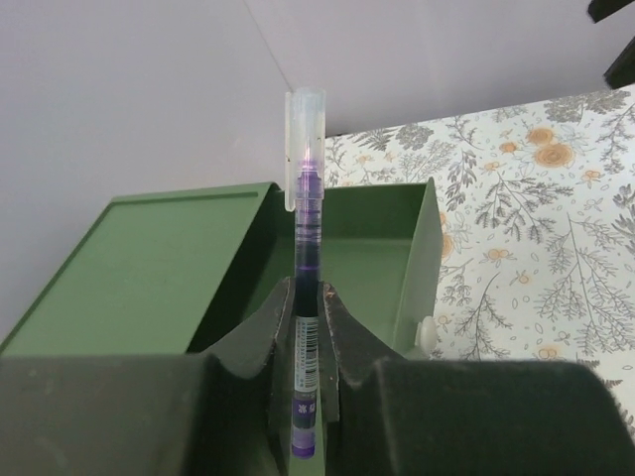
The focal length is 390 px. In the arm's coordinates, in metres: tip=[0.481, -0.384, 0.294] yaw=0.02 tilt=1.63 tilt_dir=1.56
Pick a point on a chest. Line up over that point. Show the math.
Chest: pixel (140, 269)
Going straight down, the gripper lands at: (306, 288)
Error right in the picture ≈ -0.161 m
Error up in the picture ≈ 0.096 m
Picture right, in the arm's axes = (cos(yaw), sin(yaw)) = (cos(0.02), sin(0.02)) = (1.000, 0.020)
Picture up, in the arm's axes = (-sin(yaw), cos(yaw)) = (-0.020, 1.000)
Move = error right · picture right + error up · picture up = -0.161 · (1.000, 0.020) + 0.096 · (-0.020, 1.000) = (-0.163, 0.093) m
Target = tip + move = (0.481, -0.384) + (-0.163, 0.093) = (0.318, -0.291) m
Distance to move = √((-0.163)² + 0.093²) = 0.188 m
Lined up before the move (within 0.02 m)? 0.188 ≥ 0.02, so no
